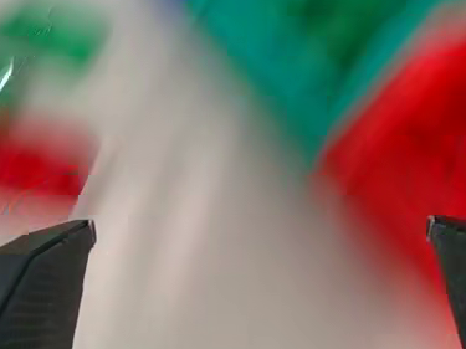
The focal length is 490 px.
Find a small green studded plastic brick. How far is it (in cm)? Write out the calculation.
Position in the image: (55, 26)
Edge pixels: (5, 10), (103, 42)
Span in pixels = √((103 - 5)² + (42 - 10)²) = 103 px
Real span ≈ 6.1 cm
Distance = focal length × real span / span in pixels = 490 × 6.1 / 103 = 29.0 cm
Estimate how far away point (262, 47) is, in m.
0.216
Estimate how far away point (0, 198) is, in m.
0.205
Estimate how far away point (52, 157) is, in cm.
21.9
